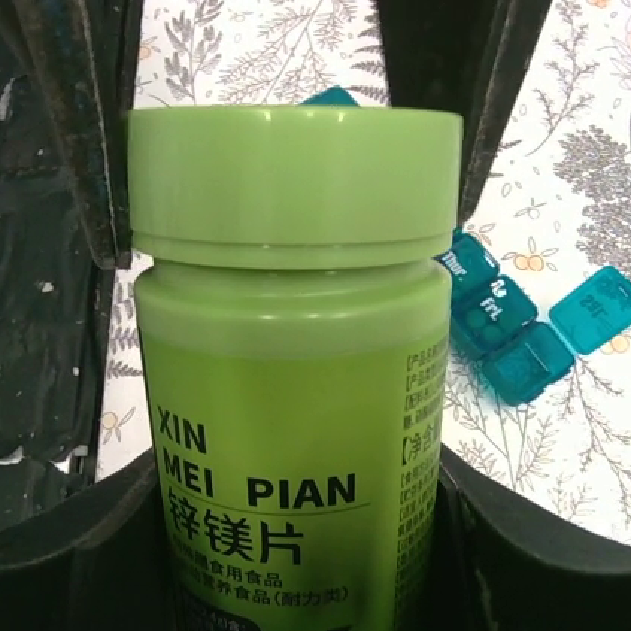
<question>What width must the gripper clear to close on the lid at (239,187)? Reply in plain English.</question>
<answer>My estimate is 0.018 m.</answer>
<question>How far away from the viewer does the lid at (239,187) sit? Reply in plain English.</question>
<answer>I'd say 0.067 m.</answer>
<question>Can you estimate how long the lid at (239,187) is? Reply in plain English.</question>
<answer>Approximately 0.043 m.</answer>
